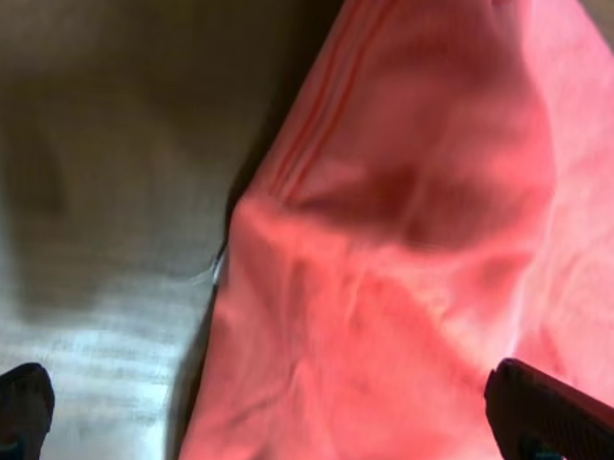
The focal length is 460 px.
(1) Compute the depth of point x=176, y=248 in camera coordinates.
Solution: about 13.7 cm
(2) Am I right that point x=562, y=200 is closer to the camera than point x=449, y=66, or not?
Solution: nope
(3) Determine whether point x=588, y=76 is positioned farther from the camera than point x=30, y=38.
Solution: yep
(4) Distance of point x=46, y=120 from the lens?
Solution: about 11.8 cm
